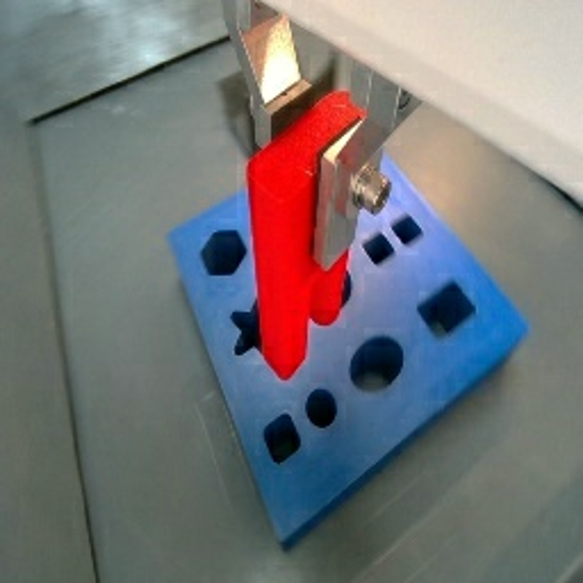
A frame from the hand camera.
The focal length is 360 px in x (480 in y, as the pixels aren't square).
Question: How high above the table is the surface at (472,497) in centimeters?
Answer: Its height is 0.0 cm.

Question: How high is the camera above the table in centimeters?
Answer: The camera is at 30.0 cm.

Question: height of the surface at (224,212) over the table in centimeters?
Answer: Its height is 4.9 cm.

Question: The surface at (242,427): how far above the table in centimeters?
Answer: It's 4.9 cm up.

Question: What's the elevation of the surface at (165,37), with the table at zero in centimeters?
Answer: It's 2.2 cm up.

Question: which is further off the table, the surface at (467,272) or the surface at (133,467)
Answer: The surface at (467,272) is higher.

